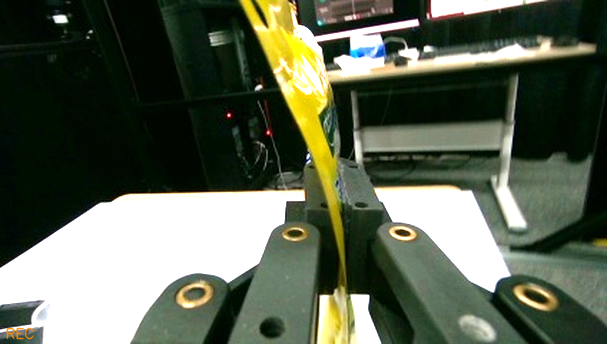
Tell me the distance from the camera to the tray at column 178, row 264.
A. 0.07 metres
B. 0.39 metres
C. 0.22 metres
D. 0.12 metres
B
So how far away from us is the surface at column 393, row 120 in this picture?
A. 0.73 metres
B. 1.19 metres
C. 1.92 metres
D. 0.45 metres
C
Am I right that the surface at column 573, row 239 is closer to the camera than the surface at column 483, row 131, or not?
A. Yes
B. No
A
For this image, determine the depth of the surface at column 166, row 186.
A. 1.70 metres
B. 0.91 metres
A
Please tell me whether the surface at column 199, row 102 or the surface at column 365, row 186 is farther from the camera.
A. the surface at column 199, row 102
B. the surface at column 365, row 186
A
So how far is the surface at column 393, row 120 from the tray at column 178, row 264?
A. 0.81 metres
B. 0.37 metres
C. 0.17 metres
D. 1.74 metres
D
